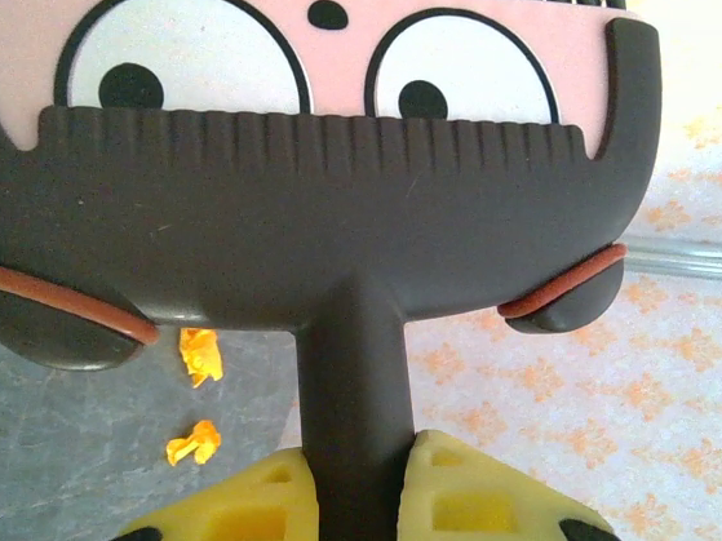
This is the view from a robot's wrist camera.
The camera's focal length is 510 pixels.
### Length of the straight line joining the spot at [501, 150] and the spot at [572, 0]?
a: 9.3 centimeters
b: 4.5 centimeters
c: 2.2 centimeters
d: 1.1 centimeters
b

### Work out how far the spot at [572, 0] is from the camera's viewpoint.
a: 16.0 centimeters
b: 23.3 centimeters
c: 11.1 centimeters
c

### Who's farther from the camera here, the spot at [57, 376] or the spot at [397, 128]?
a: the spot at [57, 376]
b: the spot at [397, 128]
a

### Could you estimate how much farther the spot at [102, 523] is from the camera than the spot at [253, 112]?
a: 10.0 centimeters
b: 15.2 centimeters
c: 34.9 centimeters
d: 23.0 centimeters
d

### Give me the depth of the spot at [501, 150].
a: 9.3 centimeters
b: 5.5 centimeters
a

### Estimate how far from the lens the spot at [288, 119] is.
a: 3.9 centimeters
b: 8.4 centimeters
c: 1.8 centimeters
b

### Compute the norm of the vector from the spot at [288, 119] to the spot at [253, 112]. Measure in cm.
0.6 centimeters

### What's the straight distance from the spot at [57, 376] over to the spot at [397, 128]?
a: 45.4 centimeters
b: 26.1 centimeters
b

